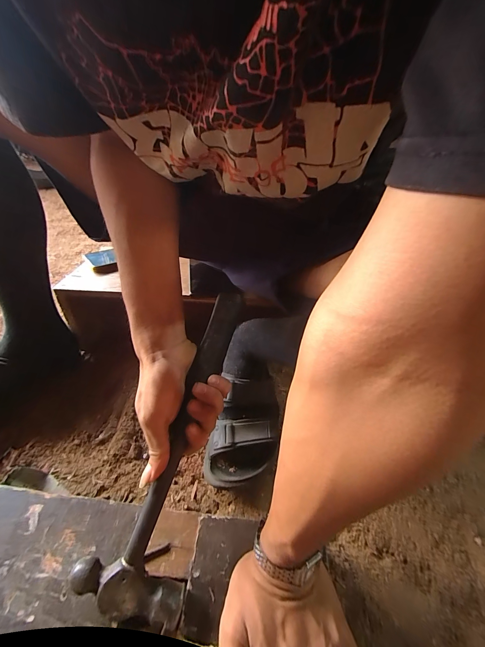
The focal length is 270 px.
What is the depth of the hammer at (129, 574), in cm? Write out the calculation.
Edges: (221, 293), (154, 626)
Physical size across the line of sight ~ 34.4 cm
Size in pixels = sqrt((221 - 154)**2 + (626 - 293)**2) = 340 px
Distance from the camera = focal length * physical size / size in pixels = 270 * 34.4 / 340 = 27.3 cm
